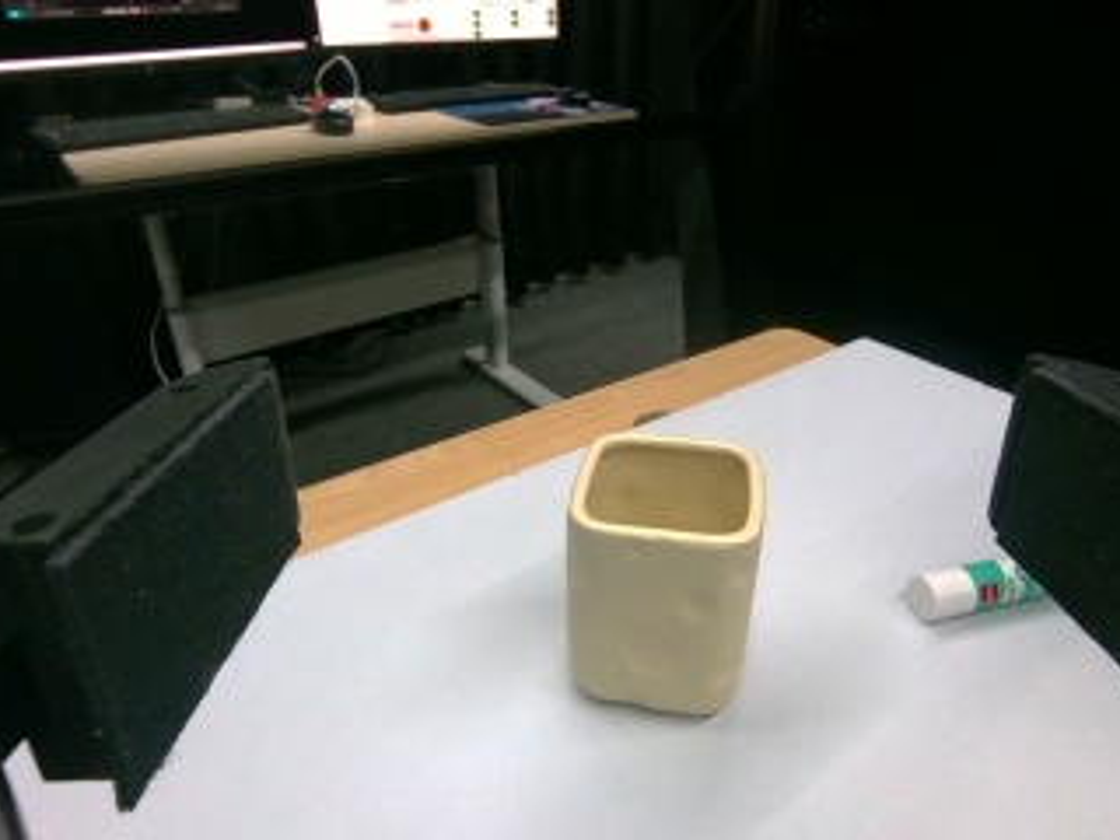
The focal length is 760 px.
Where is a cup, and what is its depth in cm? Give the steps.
Location: (656, 638)
Edges: (641, 704), (676, 440)
Apparent span = √((676 - 641)² + (704 - 440)²) = 266 px
Real span ≈ 12.4 cm
Distance = focal length × real span / apparent span = 760 × 12.4 / 266 = 35.4 cm
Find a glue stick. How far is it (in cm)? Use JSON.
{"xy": [974, 586], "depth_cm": 40.6}
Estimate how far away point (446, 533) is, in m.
0.48
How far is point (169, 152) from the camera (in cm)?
118.3
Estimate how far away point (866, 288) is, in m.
1.29
